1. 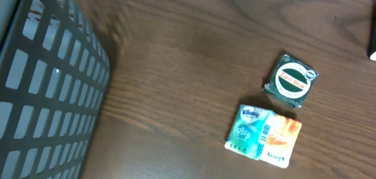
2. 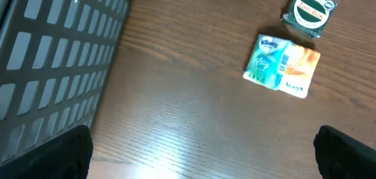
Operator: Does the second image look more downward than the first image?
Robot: yes
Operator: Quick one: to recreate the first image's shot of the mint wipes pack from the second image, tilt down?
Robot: no
